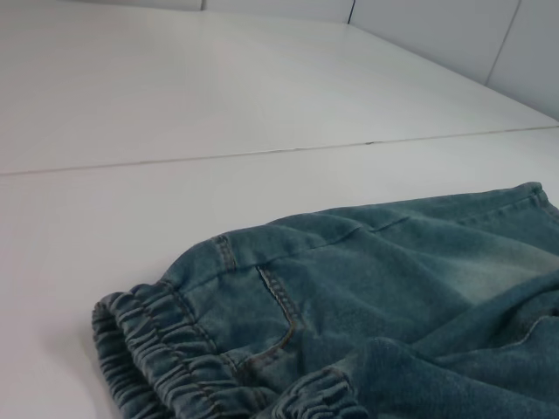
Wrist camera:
Depth of the spot at pixel (548, 70) from the viewer (inches)? Answer: ~37.6 inches
Depth of the spot at pixel (292, 44) from the viewer (inches)? Answer: ~39.4 inches
Depth of the spot at pixel (272, 282) from the viewer (inches)? Answer: ~13.5 inches
Depth of the spot at pixel (107, 66) from the viewer (inches)? Answer: ~26.7 inches
Depth of the spot at pixel (50, 292) from the viewer (inches)? Answer: ~12.5 inches
Depth of the spot at pixel (281, 18) from the viewer (inches)? Answer: ~46.6 inches
Is the separation between the spot at pixel (506, 342) and the camera under 20 inches? Answer: yes
How much is the distance from the spot at pixel (107, 66) to the spot at pixel (281, 18) (inches)? Answer: ~23.9 inches
